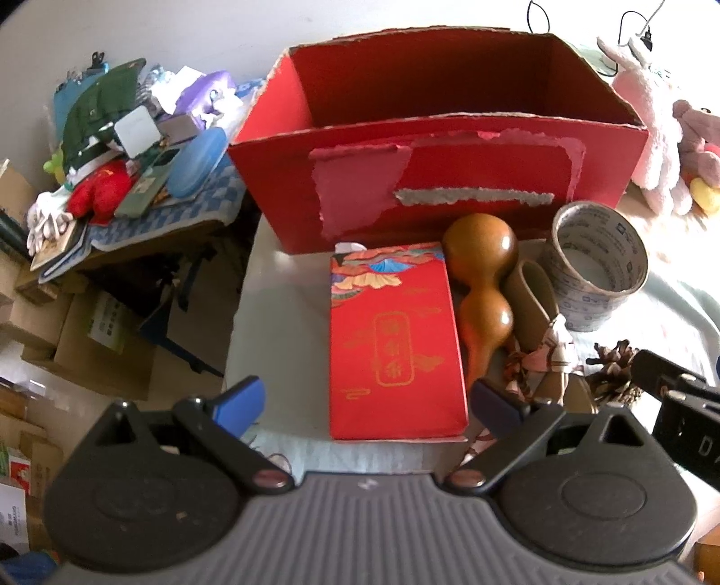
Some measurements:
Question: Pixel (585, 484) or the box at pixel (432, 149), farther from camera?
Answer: The box at pixel (432, 149)

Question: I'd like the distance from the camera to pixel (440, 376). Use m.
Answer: 0.191 meters

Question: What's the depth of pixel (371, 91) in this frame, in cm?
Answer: 31.8 centimeters

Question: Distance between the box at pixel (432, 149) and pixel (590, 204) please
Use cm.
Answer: 12.7 centimeters

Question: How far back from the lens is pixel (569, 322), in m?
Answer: 0.212 meters

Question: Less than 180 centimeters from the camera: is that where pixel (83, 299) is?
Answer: Yes

